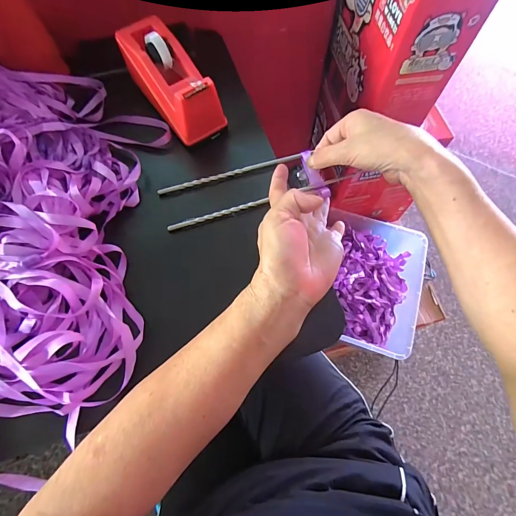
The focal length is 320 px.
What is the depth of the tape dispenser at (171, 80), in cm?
37.6
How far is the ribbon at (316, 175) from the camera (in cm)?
36.9
